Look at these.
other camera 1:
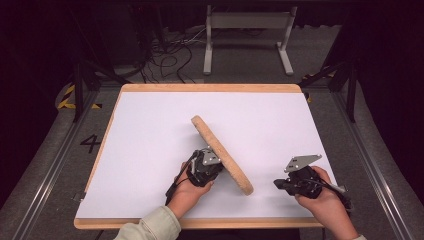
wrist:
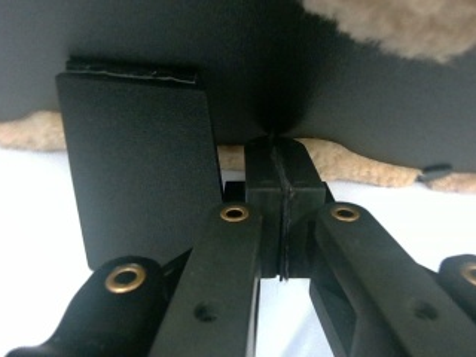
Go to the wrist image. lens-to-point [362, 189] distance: 165mm
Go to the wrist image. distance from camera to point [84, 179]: 100mm
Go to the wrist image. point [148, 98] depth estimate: 104mm
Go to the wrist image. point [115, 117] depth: 107mm
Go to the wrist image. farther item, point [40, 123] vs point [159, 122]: point [40, 123]
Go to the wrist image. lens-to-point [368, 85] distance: 106mm
